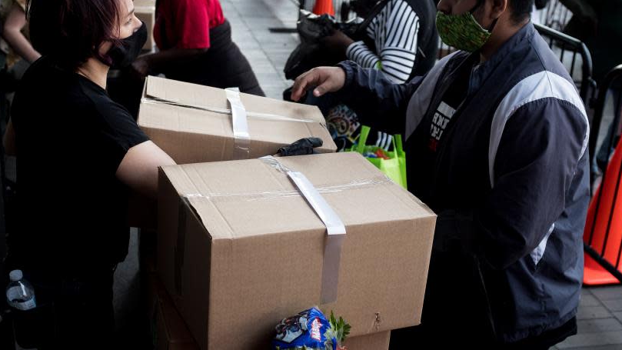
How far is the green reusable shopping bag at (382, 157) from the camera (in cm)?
272.1
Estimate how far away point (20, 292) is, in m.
2.479
